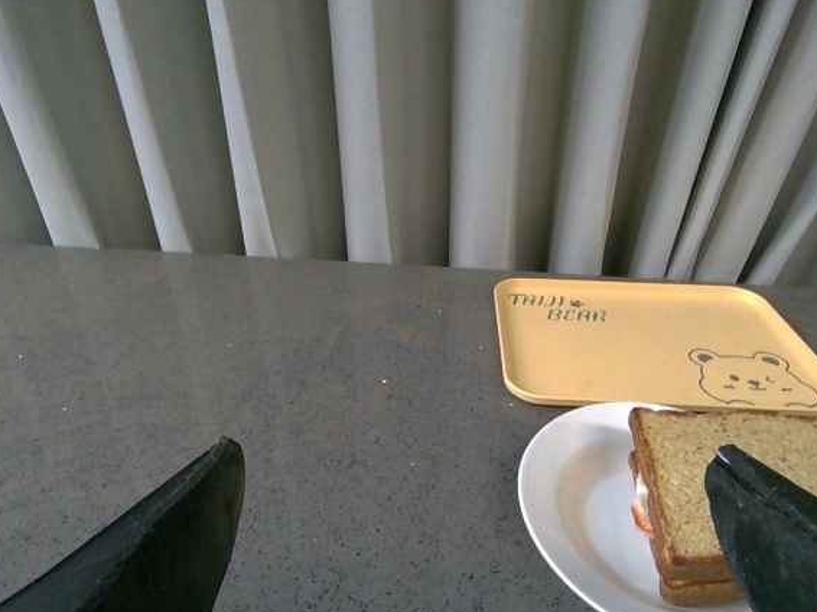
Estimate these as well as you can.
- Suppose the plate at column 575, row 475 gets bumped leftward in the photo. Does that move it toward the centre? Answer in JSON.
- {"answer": "yes"}
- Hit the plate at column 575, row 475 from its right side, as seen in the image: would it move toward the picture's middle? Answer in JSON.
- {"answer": "yes"}
